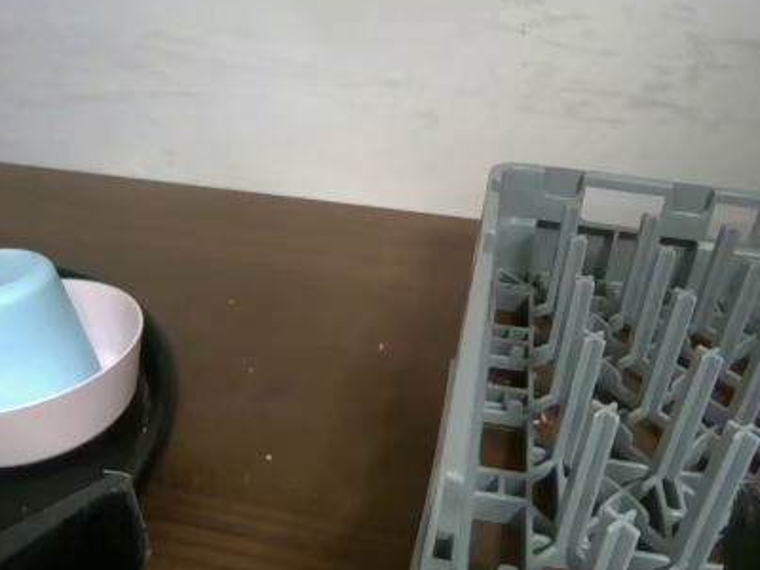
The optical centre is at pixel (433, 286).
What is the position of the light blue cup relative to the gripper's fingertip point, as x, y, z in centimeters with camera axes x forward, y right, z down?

(19.0, -19.7, -0.3)

